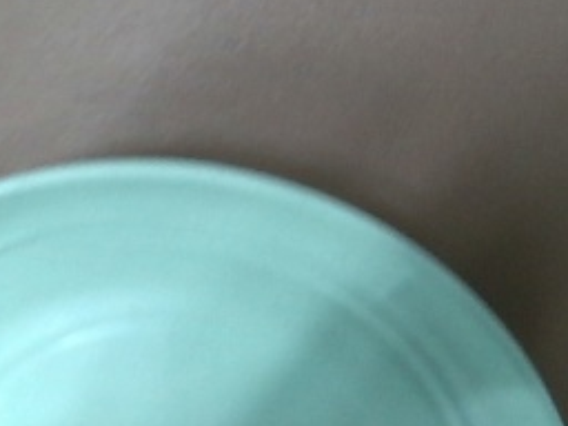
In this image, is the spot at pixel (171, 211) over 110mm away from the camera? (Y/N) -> Y
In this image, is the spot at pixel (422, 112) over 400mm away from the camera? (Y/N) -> N
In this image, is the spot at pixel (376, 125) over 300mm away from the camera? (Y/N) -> N
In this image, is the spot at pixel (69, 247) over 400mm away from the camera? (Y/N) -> N
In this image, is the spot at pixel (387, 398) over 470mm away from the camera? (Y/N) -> N
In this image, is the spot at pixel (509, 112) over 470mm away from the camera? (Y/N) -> N
